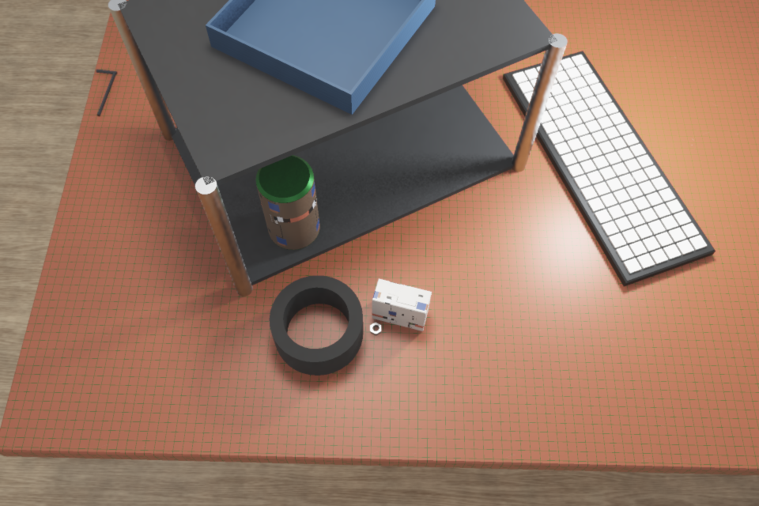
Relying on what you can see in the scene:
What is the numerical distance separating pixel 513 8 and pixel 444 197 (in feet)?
0.857

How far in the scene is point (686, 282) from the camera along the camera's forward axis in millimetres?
911

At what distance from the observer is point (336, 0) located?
79.9cm

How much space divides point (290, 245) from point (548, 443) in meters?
0.386

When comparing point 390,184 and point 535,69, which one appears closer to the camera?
point 390,184

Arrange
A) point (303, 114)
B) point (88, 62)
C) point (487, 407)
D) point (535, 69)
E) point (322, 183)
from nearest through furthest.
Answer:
point (303, 114)
point (487, 407)
point (322, 183)
point (535, 69)
point (88, 62)

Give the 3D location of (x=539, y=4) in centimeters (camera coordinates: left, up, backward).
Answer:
(-25.1, 38.9, -113.1)

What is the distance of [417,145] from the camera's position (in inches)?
39.11

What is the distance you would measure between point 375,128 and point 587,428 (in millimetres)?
480

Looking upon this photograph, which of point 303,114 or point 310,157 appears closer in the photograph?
point 303,114

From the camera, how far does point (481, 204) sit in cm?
96.1

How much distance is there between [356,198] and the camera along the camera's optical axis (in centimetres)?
95.4

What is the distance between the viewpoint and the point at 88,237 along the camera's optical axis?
0.932 metres

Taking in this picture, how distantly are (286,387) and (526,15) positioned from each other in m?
0.501

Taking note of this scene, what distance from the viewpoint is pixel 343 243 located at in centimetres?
92.8

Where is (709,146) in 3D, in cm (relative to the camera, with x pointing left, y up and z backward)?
(-46.1, 14.8, -100.9)

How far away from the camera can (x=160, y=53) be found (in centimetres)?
76.5
